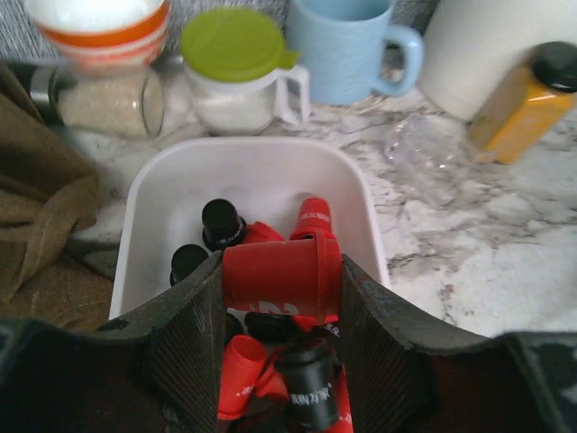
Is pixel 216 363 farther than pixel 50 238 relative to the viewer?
No

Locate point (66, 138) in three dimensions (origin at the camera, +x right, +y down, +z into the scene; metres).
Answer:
(-0.204, -0.073, 0.321)

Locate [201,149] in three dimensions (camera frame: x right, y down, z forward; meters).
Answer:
(-0.063, -0.050, 0.256)

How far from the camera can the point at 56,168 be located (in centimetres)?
28.9

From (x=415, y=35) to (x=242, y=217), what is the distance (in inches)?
8.29

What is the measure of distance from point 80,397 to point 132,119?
0.926 ft

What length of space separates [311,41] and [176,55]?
0.161 metres

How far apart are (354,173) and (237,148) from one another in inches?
3.44

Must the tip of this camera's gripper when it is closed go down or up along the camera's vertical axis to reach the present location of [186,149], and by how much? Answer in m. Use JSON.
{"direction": "up", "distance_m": 0.067}

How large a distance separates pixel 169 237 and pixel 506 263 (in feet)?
0.922

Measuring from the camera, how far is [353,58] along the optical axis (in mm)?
310

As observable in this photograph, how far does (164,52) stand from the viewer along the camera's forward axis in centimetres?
37.7

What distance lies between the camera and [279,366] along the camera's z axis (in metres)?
0.196

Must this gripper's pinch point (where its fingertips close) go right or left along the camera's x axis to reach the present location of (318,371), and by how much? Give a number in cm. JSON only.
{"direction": "right", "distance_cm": 2.3}

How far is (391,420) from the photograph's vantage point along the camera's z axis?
2.77 inches

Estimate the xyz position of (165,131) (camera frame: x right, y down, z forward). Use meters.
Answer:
(-0.117, -0.082, 0.334)

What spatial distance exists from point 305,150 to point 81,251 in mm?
191

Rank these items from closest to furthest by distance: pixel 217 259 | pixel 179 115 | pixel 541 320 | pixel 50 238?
pixel 217 259 < pixel 50 238 < pixel 541 320 < pixel 179 115

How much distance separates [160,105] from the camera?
0.328 m

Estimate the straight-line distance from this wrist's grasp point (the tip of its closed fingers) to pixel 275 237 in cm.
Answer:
10.7

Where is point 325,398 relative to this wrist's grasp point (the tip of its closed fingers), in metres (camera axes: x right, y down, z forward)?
(0.026, 0.080, 0.040)

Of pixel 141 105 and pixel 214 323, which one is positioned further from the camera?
pixel 141 105

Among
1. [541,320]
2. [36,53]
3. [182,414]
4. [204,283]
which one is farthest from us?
[36,53]

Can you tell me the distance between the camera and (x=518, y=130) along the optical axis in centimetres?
30.2

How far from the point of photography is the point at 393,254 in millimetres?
295

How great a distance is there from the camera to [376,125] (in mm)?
358
